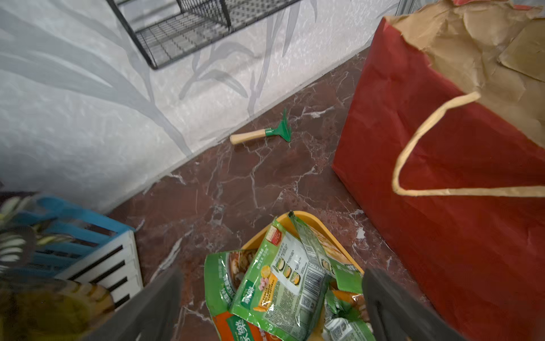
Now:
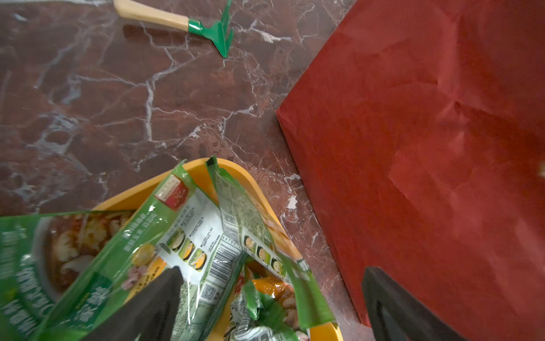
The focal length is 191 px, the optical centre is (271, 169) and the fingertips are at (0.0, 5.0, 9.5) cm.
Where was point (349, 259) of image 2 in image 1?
[424, 277]
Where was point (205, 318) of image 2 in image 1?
[307, 321]
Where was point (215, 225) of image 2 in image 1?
[302, 255]
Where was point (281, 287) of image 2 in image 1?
[356, 297]
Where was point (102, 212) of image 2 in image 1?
[244, 250]
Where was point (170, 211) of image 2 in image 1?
[274, 246]
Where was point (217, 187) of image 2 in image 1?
[297, 229]
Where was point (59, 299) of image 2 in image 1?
[236, 291]
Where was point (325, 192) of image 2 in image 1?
[382, 220]
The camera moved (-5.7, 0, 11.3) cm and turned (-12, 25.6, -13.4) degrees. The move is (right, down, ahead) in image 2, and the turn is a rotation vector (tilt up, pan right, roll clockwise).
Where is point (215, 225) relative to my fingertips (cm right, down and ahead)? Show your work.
In image 1: (302, 255)
Lens distortion: small, but non-square pixels can throw off triangulation
Depth by eye ≈ 20.9 cm
Right of the camera ≈ -6.1 cm
Down from the camera ≈ 5.7 cm
Offset = (right, down, depth) - fingertips = (-6.1, 5.7, 20.9) - (0.0, 5.0, 9.5) = (-6.1, 0.7, 11.4) cm
Between the fingers? no
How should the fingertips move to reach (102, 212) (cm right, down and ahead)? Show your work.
In image 1: (244, 250)
Lens distortion: small
Corrected for the turn = (244, 250) rotated by (12, -25.6, 13.4) degrees = (133, 197)
Disparity in x = 133 - 102 = 31 px
Pixels from centre = 133 - 271 = -138 px
Depth = (focal length × move right - pixels from centre × move ahead) / disparity = (191 × (-5.7) - (-138) × 11.3) / 31 = (-1088.7 - (-1559.4)) / 31 = 470.7 / 31 = 15.2 cm
Right of the camera ≈ -13.4 cm
Down from the camera ≈ 3.2 cm
Offset = (right, down, depth) - fingertips = (-13.4, 3.2, 15.2) - (0.0, 5.0, 9.5) = (-13.4, -1.8, 5.7) cm
Between the fingers? no
